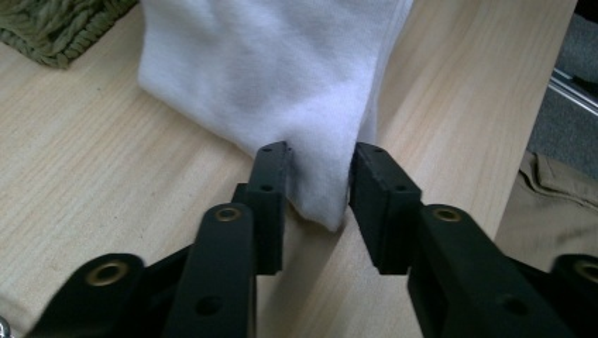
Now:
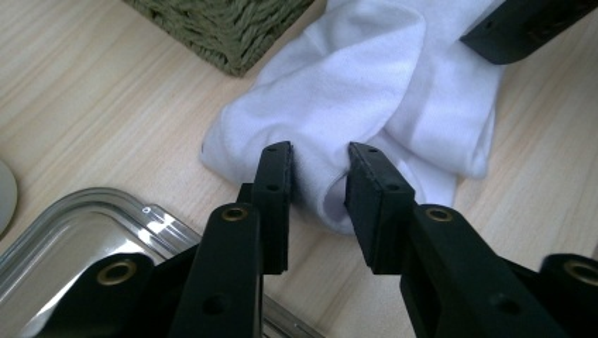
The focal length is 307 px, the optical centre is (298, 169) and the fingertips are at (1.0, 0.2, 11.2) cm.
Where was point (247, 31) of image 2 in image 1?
[47, 3]
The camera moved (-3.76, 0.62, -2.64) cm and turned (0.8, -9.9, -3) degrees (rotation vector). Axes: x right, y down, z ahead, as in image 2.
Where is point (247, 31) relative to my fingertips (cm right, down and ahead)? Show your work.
In image 1: (47, 3)
Lens distortion: small
Without the rotation = (47, 3) rotated by (-0.8, 9.9, 3) degrees = (134, 16)
Parallax in x = 134 - 247 = -113 px
Pixels from centre = 134 - 298 = -164 px
Depth = (focal length * move right - pixels from centre * move ahead) / parallax = (307 * (-3.76) - (-164) * (-2.64)) / (-113) = (-1154.32 - 432.96) / (-113) = -1587.28 / (-113) = 14.0 cm
Right of the camera = (x - centre x) * depth / focal length = (247 - 298) * 14.0 / 307 = -2.3 cm
Down from the camera = (y - centre y) * depth / focal length = (31 - 169) * 14.0 / 307 = -6.3 cm
From the fingertips = (right, down, depth) - fingertips = (-2.3, -6.3, 14.0) - (1.0, 0.2, 11.2) = (-3.3, -6.5, 2.8) cm
Is that point where the fingertips would close? no
